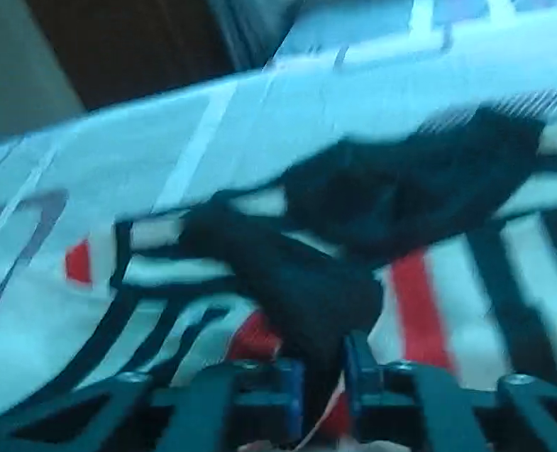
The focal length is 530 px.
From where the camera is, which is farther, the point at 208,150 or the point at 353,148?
the point at 208,150

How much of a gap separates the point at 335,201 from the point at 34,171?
40.3 centimetres

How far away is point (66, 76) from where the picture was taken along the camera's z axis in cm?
230.1

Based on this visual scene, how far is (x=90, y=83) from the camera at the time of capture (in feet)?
7.53

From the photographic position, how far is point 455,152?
0.925 feet

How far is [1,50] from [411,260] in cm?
229.2

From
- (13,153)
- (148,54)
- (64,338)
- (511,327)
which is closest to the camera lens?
(511,327)

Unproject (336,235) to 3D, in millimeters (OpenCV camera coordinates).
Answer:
(31, 5, 278)

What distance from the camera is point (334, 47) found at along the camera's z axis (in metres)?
1.23

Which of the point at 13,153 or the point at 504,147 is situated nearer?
the point at 504,147

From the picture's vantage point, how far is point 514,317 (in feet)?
0.62

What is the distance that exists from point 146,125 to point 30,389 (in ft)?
1.00

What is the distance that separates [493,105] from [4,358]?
362mm

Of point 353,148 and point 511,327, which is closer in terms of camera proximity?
point 511,327

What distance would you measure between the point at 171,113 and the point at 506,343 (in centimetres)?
41.2

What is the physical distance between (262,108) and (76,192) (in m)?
0.19

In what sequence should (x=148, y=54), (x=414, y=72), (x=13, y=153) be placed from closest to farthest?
(x=414, y=72) < (x=13, y=153) < (x=148, y=54)

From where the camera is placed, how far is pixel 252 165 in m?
0.37

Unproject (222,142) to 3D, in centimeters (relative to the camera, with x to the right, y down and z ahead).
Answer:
(-4.5, -6.6, 41.9)

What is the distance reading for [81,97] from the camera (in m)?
2.36

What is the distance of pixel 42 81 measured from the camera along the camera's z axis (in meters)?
2.20

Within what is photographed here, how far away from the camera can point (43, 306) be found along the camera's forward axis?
33.3cm

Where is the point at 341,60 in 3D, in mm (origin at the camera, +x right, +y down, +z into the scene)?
(55, -147, 452)
